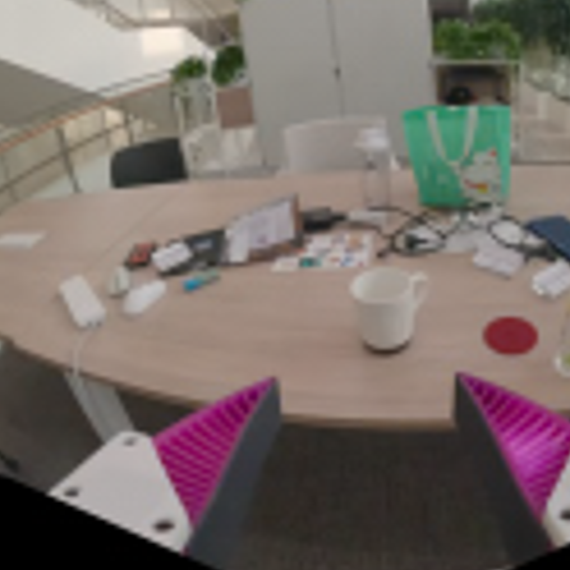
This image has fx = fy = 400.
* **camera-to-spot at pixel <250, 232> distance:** 102.4 cm
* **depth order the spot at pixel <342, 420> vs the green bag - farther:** the green bag
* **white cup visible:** 1
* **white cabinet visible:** 1
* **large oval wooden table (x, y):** <310, 314>
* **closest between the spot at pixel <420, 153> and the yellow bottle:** no yellow bottle visible
